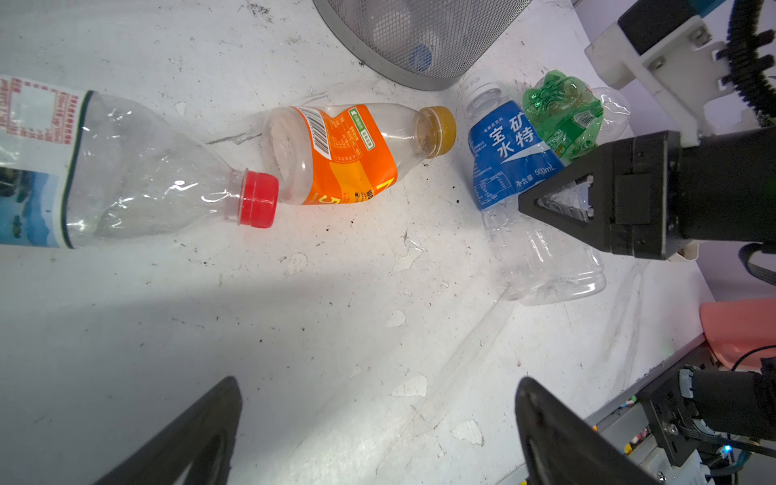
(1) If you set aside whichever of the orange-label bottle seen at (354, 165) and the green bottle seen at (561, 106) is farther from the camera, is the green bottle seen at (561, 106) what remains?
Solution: no
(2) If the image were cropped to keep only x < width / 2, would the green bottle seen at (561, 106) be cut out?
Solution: yes
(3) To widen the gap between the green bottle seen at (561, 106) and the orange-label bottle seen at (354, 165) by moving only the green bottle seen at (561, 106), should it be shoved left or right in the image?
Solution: right
